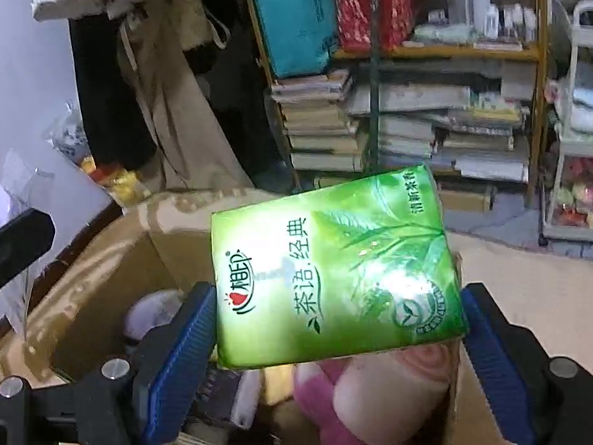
- Ignore everything else; how wide is the green tissue pack? Report lengths in centimetres. Digits only.
= 5
- How far from the cardboard box at x=157, y=261 is the green tissue pack at x=343, y=270? Report lengths in centimetres. Digits only.
= 25
- Which is the more faraway one, the cardboard box at x=157, y=261 or the green tissue pack?
= cardboard box
